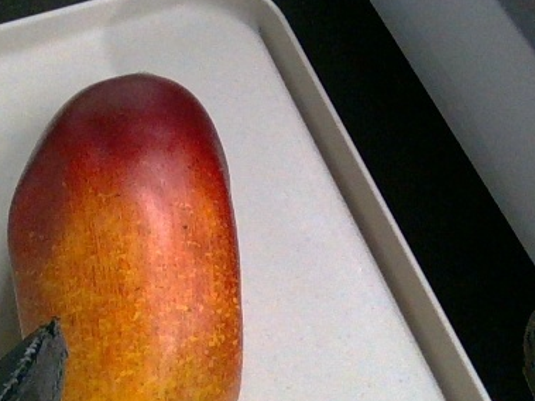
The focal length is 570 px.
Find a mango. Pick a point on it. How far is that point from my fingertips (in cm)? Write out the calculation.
Where the fingertips would meet: pixel (290, 337), depth ≈ 10.0 cm
Mango: pixel (123, 239), depth ≈ 13.2 cm
Ahead = object depth - fingertip depth = 13.2 - 10.0 = 3.2 cm
Right of the fingertips ≈ -3.6 cm
Down from the fingertips ≈ -1.6 cm
Straight-line distance = √(ahead² + right² + down²) = √(3.2² + (-3.6)² + (-1.6)²) = 5.1 cm
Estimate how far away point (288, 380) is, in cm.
17.5
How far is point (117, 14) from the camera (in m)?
0.223
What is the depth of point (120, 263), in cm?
13.1
